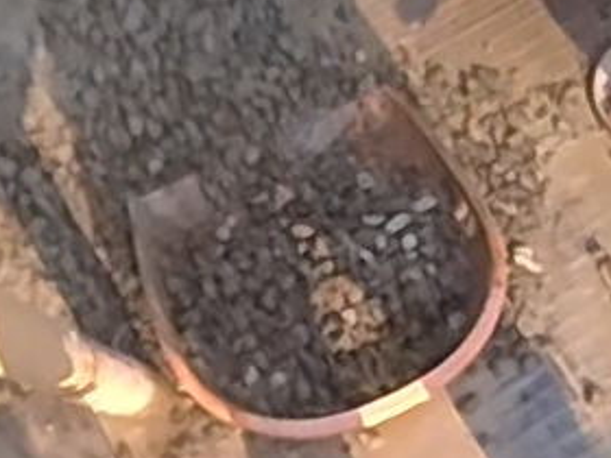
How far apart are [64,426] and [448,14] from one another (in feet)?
2.276

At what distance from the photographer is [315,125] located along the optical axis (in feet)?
5.151

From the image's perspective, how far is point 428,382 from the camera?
1.430 meters

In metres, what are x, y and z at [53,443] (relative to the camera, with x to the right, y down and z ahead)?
(-0.287, 0.245, 1.483)

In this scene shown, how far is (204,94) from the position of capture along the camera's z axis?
1.532 m

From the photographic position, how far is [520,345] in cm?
151.4

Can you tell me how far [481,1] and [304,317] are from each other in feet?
1.612

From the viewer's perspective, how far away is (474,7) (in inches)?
63.63

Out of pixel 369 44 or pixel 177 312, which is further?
pixel 369 44

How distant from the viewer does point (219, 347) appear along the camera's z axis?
1.426m

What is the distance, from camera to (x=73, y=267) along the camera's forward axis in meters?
1.520

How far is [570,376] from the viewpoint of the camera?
150.9cm

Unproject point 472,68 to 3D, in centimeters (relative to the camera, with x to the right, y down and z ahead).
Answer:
(21.2, -20.4, 160.1)

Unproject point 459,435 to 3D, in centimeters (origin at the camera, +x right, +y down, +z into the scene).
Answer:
(18.1, 24.2, 149.3)

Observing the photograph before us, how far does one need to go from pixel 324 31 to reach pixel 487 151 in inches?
10.03

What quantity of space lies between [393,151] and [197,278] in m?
0.288

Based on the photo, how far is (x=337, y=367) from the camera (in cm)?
140.6

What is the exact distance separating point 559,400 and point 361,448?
24.3 centimetres

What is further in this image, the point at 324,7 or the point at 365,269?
the point at 324,7

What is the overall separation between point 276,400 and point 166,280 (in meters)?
0.197
